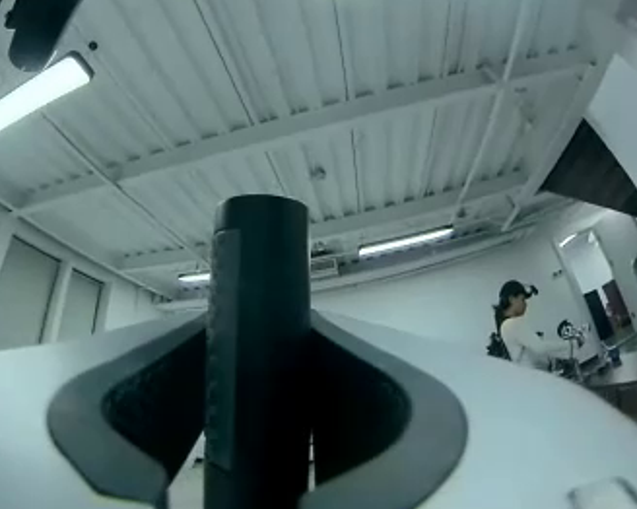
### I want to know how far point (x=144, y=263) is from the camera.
About 142 inches from the camera.

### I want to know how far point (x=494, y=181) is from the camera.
About 130 inches from the camera.

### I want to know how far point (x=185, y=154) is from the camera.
About 77 inches from the camera.

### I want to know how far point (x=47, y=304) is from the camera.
About 108 inches from the camera.

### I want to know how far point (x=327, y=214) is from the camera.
About 132 inches from the camera.

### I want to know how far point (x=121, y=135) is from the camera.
About 70 inches from the camera.

